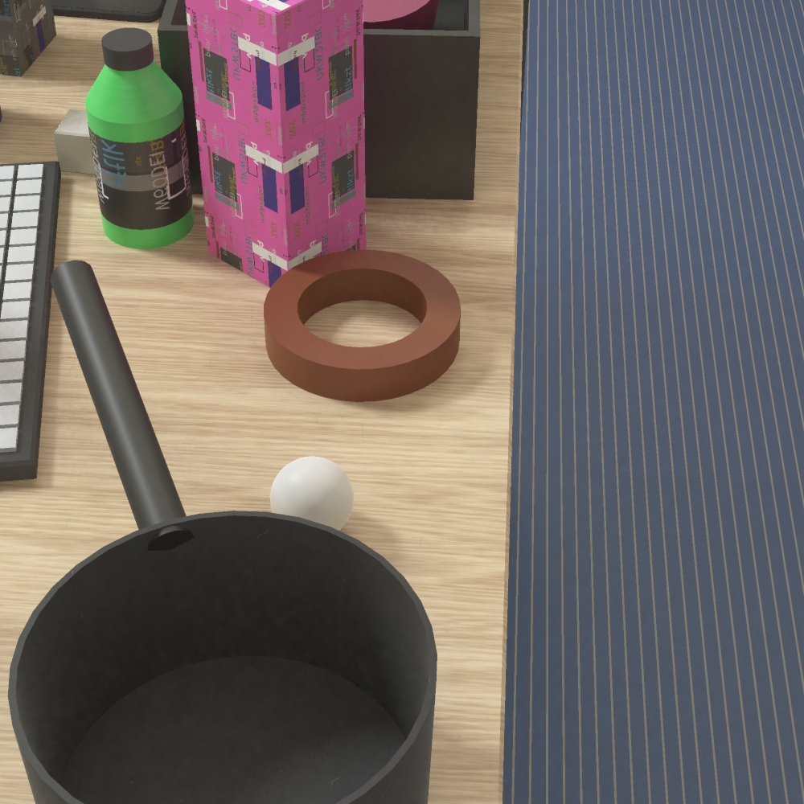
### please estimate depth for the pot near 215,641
Around 29.2 in.

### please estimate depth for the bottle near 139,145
Around 37.8 in.

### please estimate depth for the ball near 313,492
Around 30.9 in.

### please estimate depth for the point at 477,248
Around 39.9 in.

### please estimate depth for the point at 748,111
Around 107.2 in.

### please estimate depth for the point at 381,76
Around 39.2 in.

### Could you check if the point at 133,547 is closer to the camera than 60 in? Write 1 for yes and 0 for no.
1

